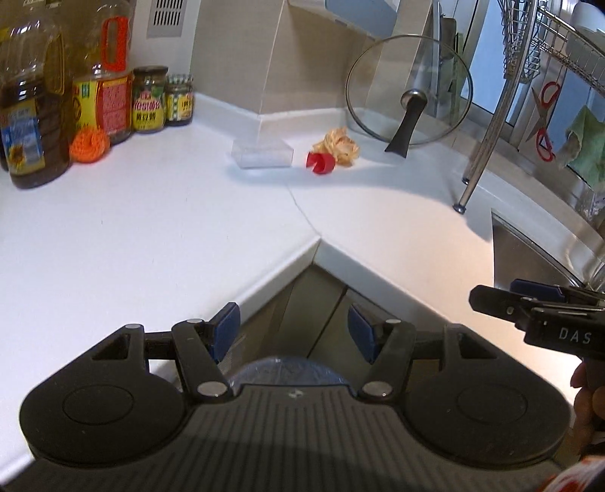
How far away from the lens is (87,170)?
0.33 meters

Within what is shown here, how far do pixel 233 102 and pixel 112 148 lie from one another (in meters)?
0.23

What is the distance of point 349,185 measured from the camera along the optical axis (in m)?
0.44

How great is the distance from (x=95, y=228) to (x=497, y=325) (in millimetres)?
477

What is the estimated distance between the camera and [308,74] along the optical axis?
481 millimetres

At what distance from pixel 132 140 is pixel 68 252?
0.29 metres

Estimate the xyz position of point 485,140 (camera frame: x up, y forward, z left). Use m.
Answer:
(0.187, 0.418, -0.358)

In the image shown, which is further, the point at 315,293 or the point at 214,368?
the point at 315,293

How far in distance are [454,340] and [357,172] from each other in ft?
1.47

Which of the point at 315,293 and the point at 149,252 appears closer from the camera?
the point at 149,252

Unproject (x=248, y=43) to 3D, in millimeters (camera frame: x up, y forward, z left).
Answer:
(337, 394, 79)

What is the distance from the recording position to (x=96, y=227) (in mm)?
250

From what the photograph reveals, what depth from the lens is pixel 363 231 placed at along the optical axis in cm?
35.0

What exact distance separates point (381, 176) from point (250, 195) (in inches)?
10.91

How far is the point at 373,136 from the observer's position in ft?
2.33

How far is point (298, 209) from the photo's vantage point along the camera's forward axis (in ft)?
1.16

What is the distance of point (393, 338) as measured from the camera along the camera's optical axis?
0.09 metres

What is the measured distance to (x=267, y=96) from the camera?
43.7 cm

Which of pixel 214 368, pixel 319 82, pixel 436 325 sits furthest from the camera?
pixel 319 82

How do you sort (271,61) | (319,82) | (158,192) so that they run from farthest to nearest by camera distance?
1. (319,82)
2. (271,61)
3. (158,192)

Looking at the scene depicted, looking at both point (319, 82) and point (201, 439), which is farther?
point (319, 82)

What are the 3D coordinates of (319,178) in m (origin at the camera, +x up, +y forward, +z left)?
(0.098, 0.437, -0.039)

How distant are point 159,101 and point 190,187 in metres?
0.23
